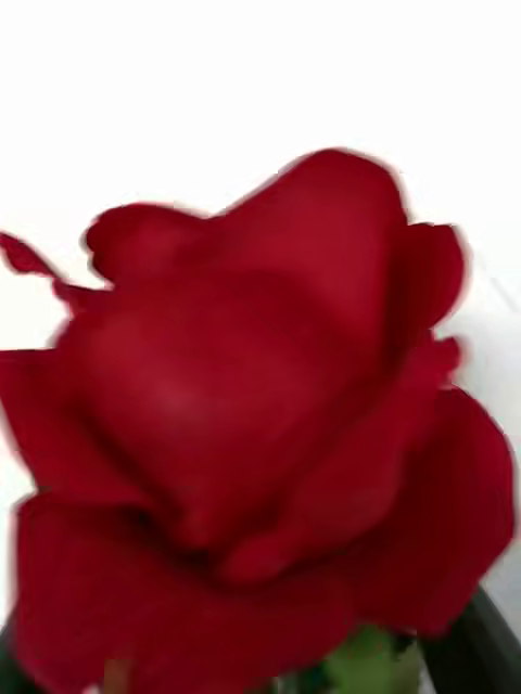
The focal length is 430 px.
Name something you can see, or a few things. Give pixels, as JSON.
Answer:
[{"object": "red bloom", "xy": [262, 434]}]

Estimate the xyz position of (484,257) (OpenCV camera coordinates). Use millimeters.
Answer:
(65, -26, 122)

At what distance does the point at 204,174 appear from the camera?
13.3 cm

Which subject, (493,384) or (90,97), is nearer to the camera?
(493,384)

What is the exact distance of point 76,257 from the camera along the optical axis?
0.129 m

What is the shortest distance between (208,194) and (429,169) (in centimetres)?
6.8

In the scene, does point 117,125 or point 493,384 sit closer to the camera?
point 493,384

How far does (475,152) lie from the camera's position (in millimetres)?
130

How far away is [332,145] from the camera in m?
0.133

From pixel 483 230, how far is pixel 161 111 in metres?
0.108

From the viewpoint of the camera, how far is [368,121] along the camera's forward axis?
13.4 cm

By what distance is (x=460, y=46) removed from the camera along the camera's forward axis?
138mm

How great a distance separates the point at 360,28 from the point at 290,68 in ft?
0.093

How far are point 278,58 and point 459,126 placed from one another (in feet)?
0.208

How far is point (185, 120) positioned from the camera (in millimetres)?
138

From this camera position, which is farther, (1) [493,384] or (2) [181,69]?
(2) [181,69]

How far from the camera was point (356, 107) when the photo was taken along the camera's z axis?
0.135 metres

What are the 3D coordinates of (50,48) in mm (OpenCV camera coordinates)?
(-73, -105, 147)
